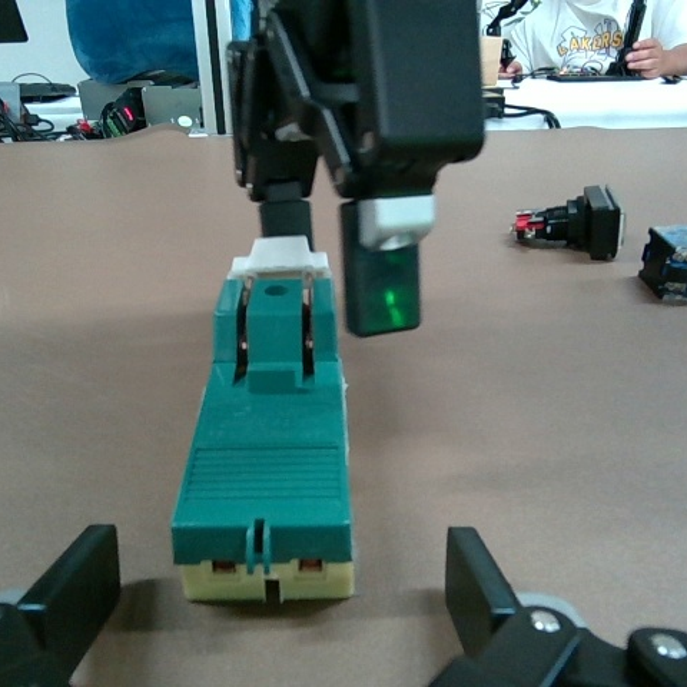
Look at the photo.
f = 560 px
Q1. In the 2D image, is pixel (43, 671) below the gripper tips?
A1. Yes

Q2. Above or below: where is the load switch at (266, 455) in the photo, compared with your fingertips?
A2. Above

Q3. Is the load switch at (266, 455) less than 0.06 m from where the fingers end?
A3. Yes

